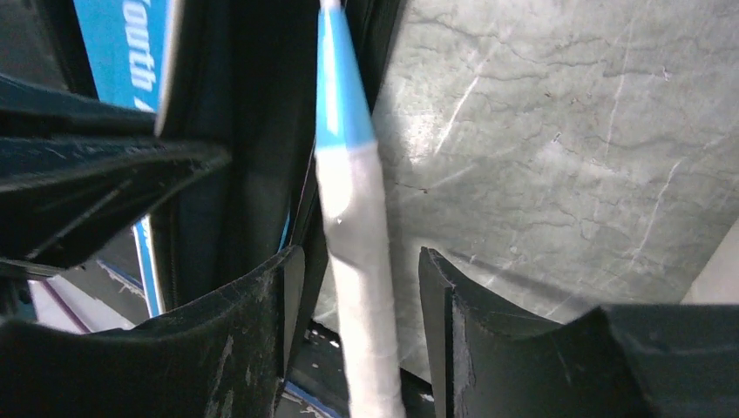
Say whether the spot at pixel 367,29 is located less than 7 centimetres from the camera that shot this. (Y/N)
N.

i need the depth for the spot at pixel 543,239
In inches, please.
It's about 5.4 inches away.

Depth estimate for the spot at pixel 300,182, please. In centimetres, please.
Depth: 17.8 centimetres.

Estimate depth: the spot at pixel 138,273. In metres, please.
The camera is 0.304 metres from the spot at pixel 138,273.

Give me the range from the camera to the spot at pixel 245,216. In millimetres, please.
About 198 millimetres.

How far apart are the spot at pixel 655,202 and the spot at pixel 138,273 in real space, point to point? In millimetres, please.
Just about 341 millimetres.

